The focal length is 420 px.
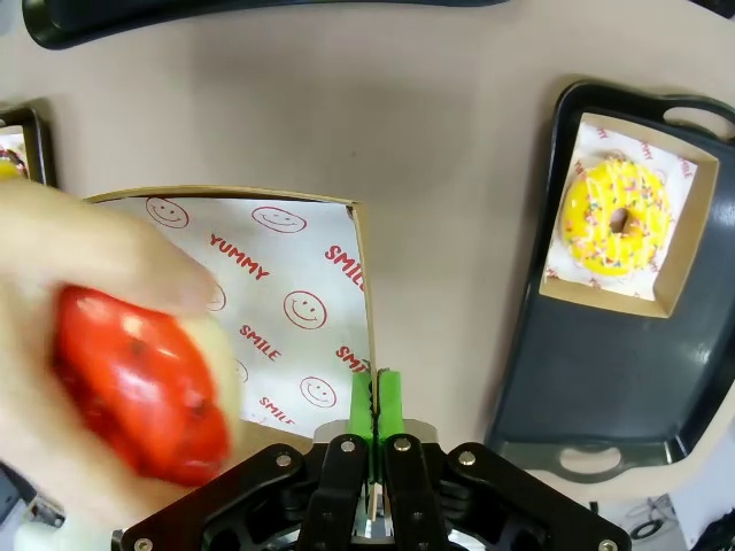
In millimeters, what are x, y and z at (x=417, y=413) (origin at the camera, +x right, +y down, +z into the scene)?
(52, 137, 429)

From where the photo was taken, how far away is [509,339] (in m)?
0.374

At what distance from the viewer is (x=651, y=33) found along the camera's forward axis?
0.234 m

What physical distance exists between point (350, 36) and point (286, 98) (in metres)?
0.071

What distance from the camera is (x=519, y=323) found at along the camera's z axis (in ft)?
1.109

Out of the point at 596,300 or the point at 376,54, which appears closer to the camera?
the point at 376,54

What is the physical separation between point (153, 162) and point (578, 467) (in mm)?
563

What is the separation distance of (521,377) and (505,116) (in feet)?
0.795

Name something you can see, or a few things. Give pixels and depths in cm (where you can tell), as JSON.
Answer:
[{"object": "glossy red donut", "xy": [139, 385]}, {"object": "yellow sprinkled donut", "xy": [617, 219], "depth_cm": 27.6}, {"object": "paper-lined cardboard box", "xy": [277, 301], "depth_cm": 14.4}]

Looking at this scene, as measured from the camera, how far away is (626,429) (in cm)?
40.0

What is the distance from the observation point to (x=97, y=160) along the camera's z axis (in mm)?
349

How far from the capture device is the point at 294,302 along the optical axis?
14.2 cm

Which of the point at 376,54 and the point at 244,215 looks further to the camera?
the point at 376,54

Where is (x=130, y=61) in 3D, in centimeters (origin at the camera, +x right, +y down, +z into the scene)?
(-22.1, -20.7, 30.2)

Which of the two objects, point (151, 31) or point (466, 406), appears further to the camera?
point (466, 406)

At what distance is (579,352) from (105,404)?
0.383m

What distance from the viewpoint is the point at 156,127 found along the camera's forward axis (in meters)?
0.329

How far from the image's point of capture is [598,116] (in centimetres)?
25.3
